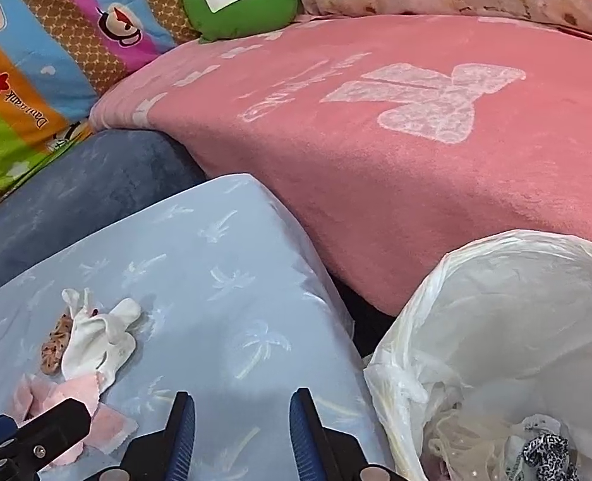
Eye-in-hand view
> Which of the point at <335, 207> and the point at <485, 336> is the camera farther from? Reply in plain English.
The more distant is the point at <335, 207>.
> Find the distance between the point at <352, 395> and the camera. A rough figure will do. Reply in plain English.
The point at <352, 395> sits about 236 mm away.
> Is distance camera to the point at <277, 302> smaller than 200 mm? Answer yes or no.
No
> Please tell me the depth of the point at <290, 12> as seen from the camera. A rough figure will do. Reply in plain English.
1090 mm.
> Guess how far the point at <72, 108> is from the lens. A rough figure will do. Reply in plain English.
That's 936 mm.
